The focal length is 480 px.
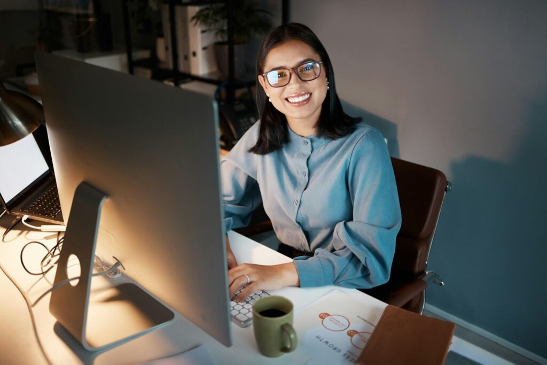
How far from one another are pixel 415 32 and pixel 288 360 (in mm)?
1535

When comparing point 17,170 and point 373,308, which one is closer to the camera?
point 373,308

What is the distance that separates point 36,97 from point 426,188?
174 cm

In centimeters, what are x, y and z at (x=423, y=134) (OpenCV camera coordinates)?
(65, -21, 209)

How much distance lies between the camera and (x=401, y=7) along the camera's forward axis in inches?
78.6

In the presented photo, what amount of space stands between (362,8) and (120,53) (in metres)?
1.42

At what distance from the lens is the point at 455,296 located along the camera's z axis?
2.21 m

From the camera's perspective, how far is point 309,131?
145 centimetres

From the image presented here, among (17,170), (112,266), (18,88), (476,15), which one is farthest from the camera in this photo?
(18,88)

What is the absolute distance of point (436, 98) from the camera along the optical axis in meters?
2.01

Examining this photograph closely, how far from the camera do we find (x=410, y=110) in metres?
2.10

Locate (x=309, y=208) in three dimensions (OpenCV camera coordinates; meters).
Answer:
(0.10, 0.08, 1.42)

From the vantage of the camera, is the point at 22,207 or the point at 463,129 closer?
the point at 22,207

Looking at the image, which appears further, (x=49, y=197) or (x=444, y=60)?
(x=444, y=60)

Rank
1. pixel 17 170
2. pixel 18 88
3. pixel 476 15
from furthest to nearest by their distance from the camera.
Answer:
pixel 18 88 > pixel 476 15 > pixel 17 170

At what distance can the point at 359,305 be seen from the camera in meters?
1.08

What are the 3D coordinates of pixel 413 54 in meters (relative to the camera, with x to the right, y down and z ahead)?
(0.58, -0.53, 2.02)

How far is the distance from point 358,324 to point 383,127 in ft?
4.43

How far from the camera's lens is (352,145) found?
1.34 m

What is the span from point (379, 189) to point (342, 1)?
1.24 meters

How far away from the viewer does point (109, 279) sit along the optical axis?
1.20 m

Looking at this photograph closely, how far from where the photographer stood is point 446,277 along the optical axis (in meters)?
2.21

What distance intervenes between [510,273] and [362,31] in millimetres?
1209
